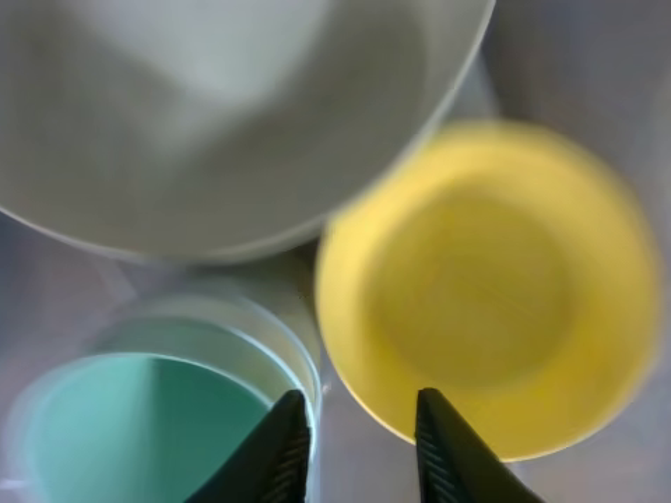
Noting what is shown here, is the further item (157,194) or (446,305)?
(446,305)

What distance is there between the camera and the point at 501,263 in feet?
0.746

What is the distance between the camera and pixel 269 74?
20.3 centimetres

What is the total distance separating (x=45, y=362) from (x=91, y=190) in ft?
0.506

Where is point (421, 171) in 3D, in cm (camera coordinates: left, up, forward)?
(-4.1, 3.8, 21.1)

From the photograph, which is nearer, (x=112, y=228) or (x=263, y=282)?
(x=112, y=228)

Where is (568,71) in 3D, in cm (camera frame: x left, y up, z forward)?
(-10.7, 8.2, 20.0)

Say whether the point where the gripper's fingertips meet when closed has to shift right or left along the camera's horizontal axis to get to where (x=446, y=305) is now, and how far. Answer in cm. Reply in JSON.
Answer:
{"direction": "right", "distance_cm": 5.3}

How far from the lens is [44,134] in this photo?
7.24 inches

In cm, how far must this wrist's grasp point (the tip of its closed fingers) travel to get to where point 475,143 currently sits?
14.7

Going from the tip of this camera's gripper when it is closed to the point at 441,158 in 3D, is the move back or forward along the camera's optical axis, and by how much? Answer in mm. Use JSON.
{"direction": "forward", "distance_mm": 113}

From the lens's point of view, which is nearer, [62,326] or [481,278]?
[481,278]

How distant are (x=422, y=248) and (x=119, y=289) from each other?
6.57 inches

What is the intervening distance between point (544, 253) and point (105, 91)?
0.710 ft

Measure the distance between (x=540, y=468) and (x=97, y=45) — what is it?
328 millimetres

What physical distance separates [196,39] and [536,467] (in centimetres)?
30.1

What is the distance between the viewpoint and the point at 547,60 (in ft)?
0.655

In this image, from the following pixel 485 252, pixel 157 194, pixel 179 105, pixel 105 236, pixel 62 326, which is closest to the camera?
pixel 105 236

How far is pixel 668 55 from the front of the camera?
0.194 metres

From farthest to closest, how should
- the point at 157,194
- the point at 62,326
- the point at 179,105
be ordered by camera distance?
1. the point at 62,326
2. the point at 179,105
3. the point at 157,194

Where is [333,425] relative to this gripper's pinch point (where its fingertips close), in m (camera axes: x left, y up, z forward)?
(0.007, -0.071, 0.179)

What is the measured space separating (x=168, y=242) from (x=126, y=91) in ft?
0.272

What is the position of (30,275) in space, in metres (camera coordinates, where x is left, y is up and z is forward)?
(0.167, -0.014, 0.259)

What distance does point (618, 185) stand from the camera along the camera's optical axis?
8.44 inches

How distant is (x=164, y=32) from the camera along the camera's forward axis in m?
0.197

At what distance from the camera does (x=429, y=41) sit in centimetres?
18.9

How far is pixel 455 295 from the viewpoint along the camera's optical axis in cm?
23.4
